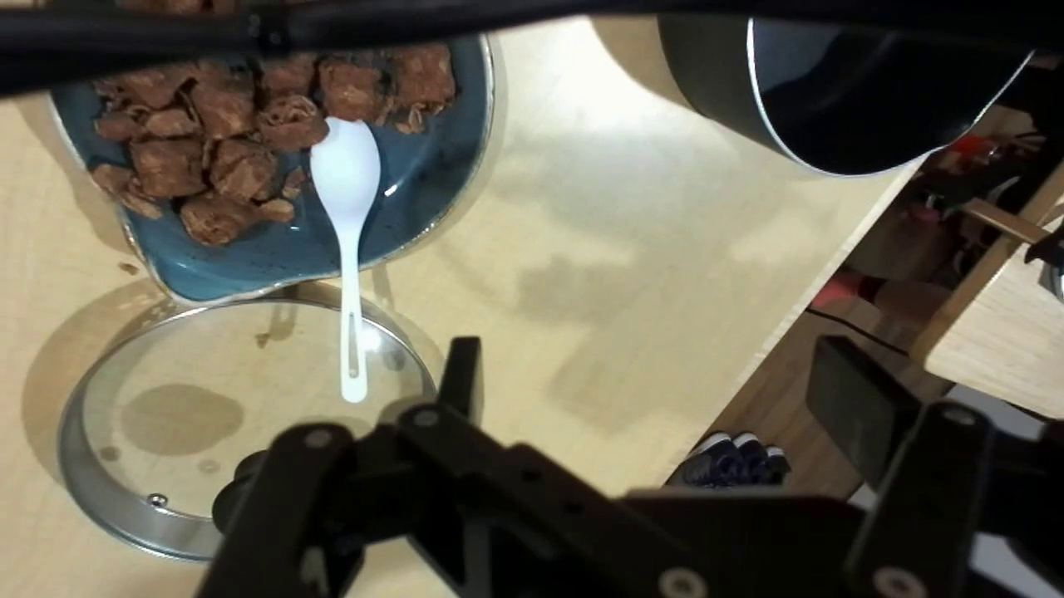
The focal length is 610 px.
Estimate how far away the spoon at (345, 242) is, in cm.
32.1
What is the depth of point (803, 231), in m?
0.474
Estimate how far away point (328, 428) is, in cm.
11.0
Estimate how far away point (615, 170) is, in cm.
38.8
